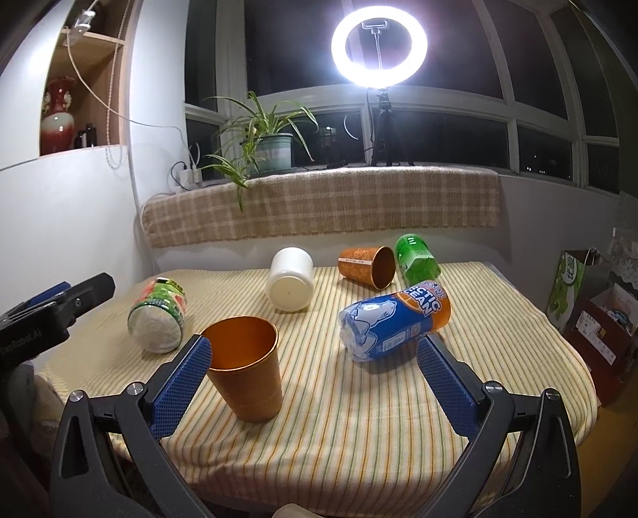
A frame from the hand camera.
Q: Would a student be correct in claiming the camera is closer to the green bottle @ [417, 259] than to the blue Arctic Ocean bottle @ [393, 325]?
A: no
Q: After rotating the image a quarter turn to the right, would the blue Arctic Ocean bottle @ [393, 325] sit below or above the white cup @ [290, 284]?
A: below
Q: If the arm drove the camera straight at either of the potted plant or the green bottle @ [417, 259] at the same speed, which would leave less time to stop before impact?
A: the green bottle
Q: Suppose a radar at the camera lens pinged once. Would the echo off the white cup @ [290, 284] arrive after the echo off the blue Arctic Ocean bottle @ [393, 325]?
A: yes
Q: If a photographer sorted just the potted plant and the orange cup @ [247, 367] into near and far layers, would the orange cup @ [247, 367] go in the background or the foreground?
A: the foreground
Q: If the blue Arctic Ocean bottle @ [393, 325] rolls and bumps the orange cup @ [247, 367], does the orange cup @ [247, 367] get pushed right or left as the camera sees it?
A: left
